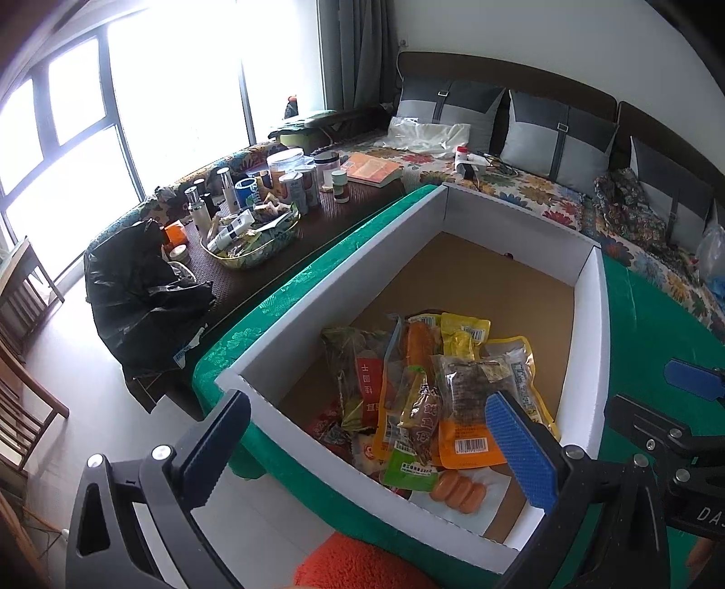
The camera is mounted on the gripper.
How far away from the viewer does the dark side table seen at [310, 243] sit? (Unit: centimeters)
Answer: roughly 63.8cm
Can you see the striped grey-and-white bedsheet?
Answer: no
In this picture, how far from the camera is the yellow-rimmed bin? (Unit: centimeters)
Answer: yellow-rimmed bin not found
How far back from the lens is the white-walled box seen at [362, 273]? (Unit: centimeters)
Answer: roughly 33.8cm
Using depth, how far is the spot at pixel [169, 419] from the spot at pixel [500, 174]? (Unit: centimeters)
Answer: roughly 179.3cm
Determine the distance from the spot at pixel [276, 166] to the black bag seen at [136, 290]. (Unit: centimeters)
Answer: roughly 52.3cm
